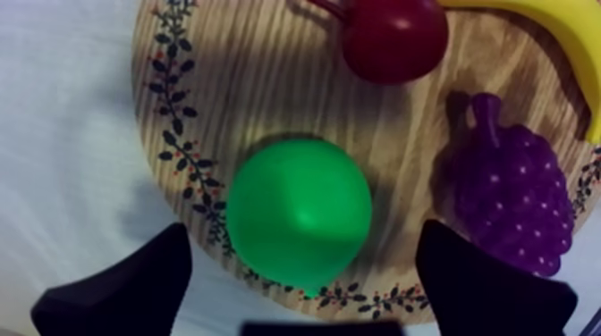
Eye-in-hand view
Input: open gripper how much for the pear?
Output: The pear: about 0.065 meters.
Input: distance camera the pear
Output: About 0.136 meters from the camera.
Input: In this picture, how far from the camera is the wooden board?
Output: About 0.172 meters.
